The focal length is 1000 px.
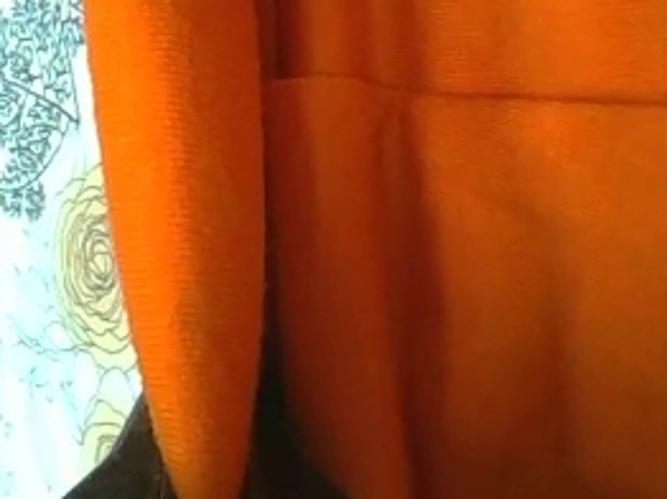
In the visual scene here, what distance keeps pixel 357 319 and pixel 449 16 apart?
0.126ft

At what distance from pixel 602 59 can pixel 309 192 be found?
3.7cm

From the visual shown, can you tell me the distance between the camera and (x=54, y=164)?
20.3 centimetres

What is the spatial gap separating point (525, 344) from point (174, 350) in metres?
0.044

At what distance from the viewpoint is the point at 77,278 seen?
0.654ft

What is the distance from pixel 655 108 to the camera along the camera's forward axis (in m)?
0.107

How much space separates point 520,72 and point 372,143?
0.068 feet

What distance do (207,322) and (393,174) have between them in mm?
40

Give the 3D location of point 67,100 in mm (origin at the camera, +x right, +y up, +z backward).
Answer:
(-54, 30, -199)

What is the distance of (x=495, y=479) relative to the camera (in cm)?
12.3

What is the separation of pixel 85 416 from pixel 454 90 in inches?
4.51

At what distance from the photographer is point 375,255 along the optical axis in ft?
0.419

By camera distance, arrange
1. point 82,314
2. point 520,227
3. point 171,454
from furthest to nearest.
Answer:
point 82,314
point 520,227
point 171,454

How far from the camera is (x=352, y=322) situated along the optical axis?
126 mm

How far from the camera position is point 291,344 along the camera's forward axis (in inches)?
4.97

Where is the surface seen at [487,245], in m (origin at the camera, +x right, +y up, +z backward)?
(0.018, 0.000, -0.121)

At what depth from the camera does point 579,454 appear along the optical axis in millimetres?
115

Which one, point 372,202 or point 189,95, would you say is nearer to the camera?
point 189,95

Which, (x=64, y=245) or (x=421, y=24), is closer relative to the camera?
(x=421, y=24)

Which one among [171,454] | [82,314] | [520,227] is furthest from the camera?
[82,314]

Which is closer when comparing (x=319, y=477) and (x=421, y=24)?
(x=319, y=477)

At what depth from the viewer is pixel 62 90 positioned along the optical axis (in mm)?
200

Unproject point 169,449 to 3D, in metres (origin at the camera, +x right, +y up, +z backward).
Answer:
(-0.016, -0.019, -0.096)
